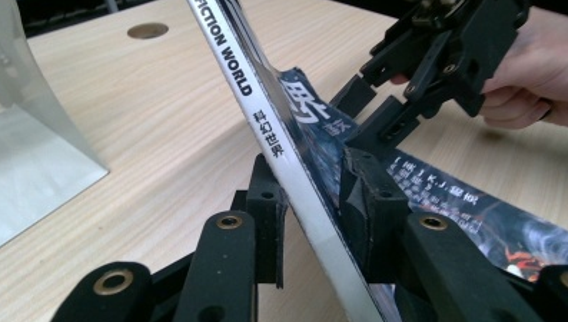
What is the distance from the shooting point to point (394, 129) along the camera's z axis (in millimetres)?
181

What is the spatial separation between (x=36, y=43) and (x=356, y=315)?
1.471 ft

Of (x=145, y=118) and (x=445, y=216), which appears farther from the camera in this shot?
(x=145, y=118)

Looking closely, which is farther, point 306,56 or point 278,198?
point 306,56

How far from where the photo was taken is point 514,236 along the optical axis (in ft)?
0.589

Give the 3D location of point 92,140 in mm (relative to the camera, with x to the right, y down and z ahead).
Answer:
(-149, -16, 240)

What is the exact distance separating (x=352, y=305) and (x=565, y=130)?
29.7 centimetres

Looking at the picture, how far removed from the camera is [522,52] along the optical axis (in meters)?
0.177

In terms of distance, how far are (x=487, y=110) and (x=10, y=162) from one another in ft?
1.124

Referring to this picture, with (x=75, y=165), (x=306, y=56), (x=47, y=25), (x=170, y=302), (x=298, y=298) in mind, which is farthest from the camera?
(x=47, y=25)

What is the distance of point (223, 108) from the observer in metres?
0.274

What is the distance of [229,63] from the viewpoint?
81 mm

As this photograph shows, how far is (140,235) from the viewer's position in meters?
0.183

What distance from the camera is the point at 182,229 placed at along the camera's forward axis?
0.186 metres

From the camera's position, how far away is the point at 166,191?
0.207 m

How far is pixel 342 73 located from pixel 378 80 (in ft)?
0.317

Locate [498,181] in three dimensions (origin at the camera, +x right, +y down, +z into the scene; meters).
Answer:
(0.154, 0.014, 0.219)

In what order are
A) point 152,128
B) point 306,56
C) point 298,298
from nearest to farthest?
point 298,298 → point 152,128 → point 306,56

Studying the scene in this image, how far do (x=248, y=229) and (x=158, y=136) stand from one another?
0.202 meters

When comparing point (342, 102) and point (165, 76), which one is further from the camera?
point (165, 76)

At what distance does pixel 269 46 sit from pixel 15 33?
0.244 m

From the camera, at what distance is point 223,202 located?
0.201 meters

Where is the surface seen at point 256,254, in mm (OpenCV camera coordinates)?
(-6, 22, 74)
